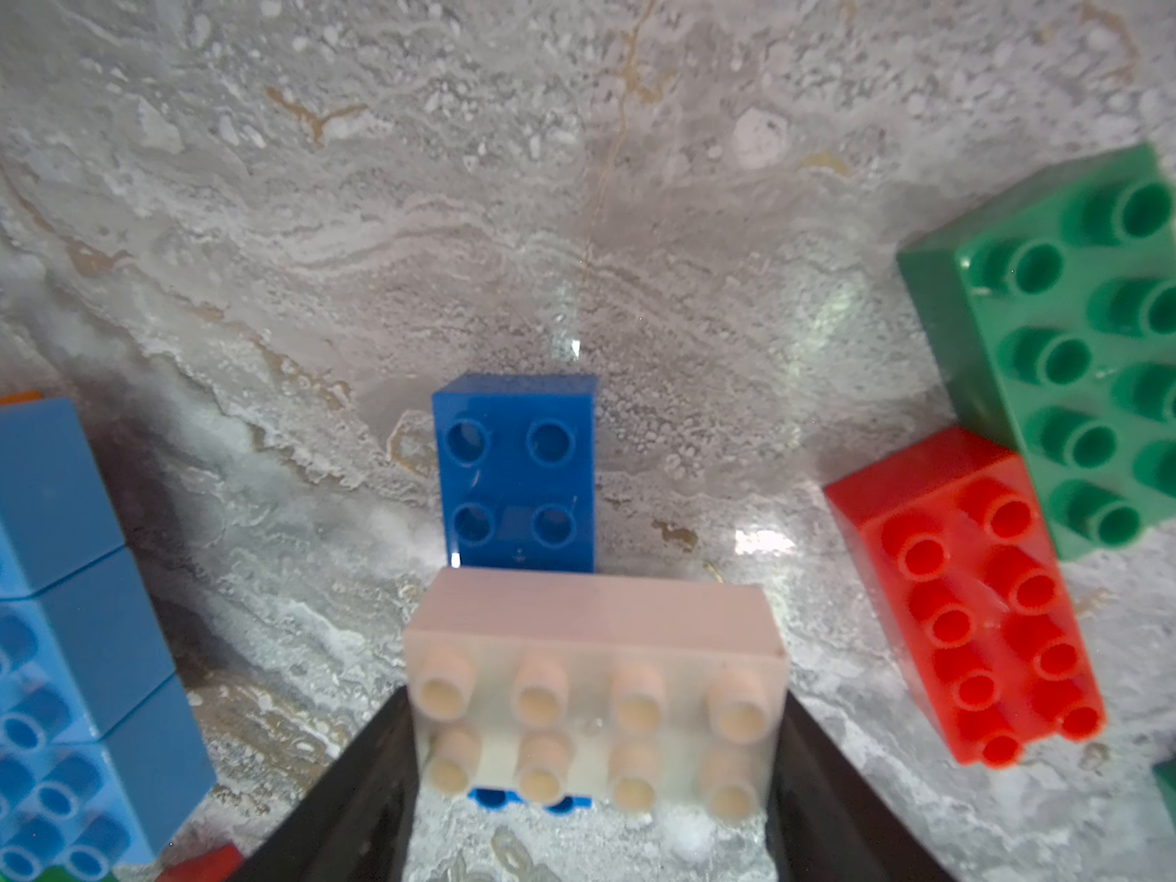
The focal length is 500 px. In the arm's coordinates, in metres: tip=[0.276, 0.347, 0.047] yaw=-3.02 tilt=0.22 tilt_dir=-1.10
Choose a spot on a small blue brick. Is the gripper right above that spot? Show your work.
Small blue brick: at (517, 473)
Where the gripper would land: (588, 714)
Error right in the image ≈ -0.015 m
Error up in the image ≈ 0.041 m
Image right, in the arm's axes = (cos(yaw), sin(yaw)) = (cos(-3.02), sin(-3.02)) = (-0.993, -0.121)
Image up, in the arm's axes = (-sin(yaw), cos(yaw)) = (0.121, -0.993)
Move = error right × image right + error up × image up = -0.015 × (-0.993, -0.121) + 0.041 × (0.121, -0.993) = (0.020, -0.039) m
Target = tip + move = (0.276, 0.347) + (0.020, -0.039) = (0.296, 0.308) m
Length of the move = √(0.020² + (-0.039)²) = 0.044 m
Lined up (within 0.02 m)? 0.044 ≥ 0.02, so no
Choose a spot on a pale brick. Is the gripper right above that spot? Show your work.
Pale brick: at (598, 635)
Where the gripper would land: (588, 714)
Error right in the image ≈ 0.003 m
Error up in the image ≈ 0.022 m
Image right, in the arm's axes = (cos(yaw), sin(yaw)) = (cos(-3.02), sin(-3.02)) = (-0.993, -0.121)
Image up, in the arm's axes = (-sin(yaw), cos(yaw)) = (0.121, -0.993)
Move = error right × image right + error up × image up = 0.003 × (-0.993, -0.121) + 0.022 × (0.121, -0.993) = (0.000, -0.022) m
Target = tip + move = (0.276, 0.347) + (0.000, -0.022) = (0.276, 0.325) m
Length of the move = √(0.000² + (-0.022)²) = 0.022 m
Lined up (within 0.02 m)? 0.022 ≥ 0.02, so no
